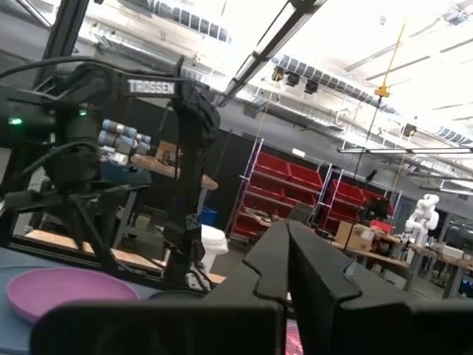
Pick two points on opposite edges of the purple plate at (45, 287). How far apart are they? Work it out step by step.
Physical size ≈ 17.9 cm
Edges: (9, 301), (114, 278)
Size in pixels = √((114 − 9)² + (301 − 278)²) = 107 px
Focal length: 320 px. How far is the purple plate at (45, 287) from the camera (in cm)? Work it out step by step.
Depth = focal length × physical size ÷ size in pixels = 320 × 17.9 ÷ 107 = 53.5 cm
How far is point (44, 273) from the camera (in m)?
0.542
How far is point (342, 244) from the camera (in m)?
3.050
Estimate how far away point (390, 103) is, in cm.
428.3
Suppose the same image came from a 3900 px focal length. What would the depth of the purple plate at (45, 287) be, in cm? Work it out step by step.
Depth = focal length × physical size ÷ size in pixels = 3900 × 17.9 ÷ 107 = 652.4 cm
